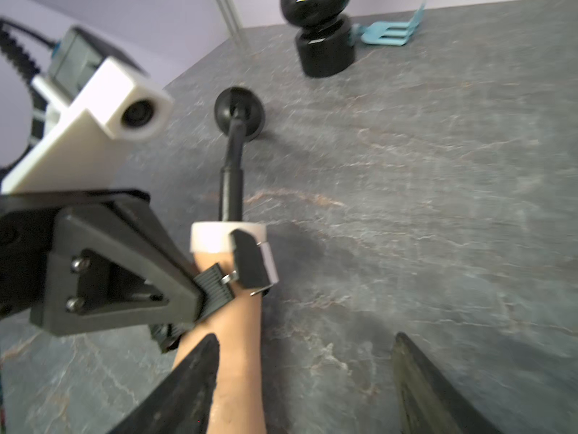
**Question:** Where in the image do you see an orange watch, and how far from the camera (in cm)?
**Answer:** not visible

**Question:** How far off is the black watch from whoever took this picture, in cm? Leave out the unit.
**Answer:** 13.7

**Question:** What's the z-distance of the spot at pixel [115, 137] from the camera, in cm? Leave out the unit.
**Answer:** 12.3

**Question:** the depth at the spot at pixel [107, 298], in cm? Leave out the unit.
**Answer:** 14.0

